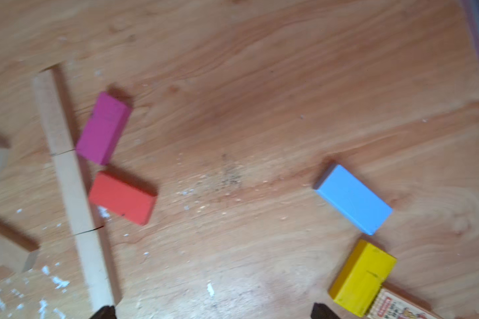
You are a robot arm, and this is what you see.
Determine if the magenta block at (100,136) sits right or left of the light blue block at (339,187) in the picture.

left

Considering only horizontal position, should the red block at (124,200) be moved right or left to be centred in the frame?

right

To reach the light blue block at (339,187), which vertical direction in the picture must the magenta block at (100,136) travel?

down

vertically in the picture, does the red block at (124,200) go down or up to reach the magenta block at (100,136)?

up

